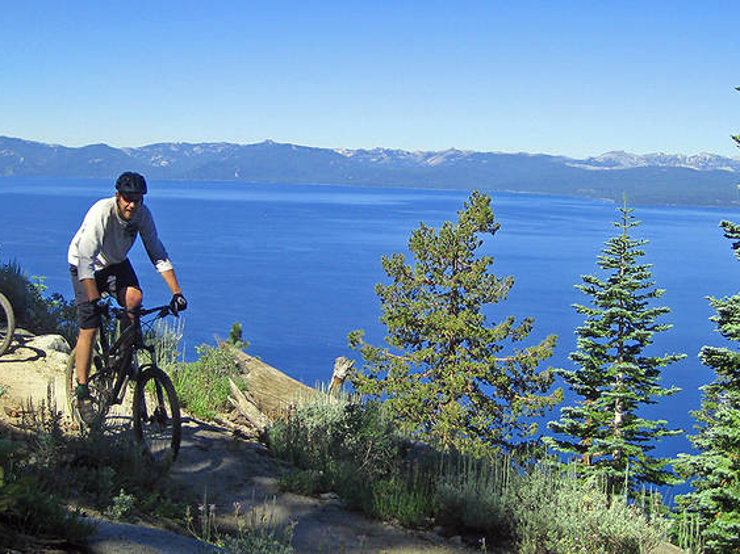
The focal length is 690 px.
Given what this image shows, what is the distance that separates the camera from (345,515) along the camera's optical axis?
628cm

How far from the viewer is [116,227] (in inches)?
244

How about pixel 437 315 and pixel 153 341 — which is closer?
pixel 153 341

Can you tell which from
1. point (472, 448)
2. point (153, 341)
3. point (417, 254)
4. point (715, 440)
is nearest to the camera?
point (153, 341)

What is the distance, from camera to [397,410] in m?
22.1

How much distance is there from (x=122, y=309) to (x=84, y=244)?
664mm

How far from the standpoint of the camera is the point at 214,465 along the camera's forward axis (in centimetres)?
696

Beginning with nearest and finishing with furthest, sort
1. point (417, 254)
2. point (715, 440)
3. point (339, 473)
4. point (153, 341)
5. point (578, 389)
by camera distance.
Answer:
point (339, 473)
point (153, 341)
point (715, 440)
point (578, 389)
point (417, 254)

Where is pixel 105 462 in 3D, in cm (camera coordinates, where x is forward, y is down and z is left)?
(571, 156, 222)

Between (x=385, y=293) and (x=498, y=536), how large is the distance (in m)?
18.0

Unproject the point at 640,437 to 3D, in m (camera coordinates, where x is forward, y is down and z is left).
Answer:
(20.97, 4.75, -7.96)

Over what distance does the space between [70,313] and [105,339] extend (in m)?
7.34

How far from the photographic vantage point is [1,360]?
911cm

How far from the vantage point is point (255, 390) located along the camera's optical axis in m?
13.3

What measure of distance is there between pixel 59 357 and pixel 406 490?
5857 mm

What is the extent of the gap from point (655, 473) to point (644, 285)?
17.7 feet

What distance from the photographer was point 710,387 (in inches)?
518

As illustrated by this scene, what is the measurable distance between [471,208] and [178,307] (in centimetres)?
1966

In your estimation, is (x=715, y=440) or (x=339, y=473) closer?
(x=339, y=473)

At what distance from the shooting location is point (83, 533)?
12.0 ft

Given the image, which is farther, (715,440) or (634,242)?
(634,242)

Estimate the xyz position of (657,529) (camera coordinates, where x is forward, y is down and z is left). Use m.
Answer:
(6.55, 2.33, -2.64)

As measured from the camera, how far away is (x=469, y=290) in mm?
24029
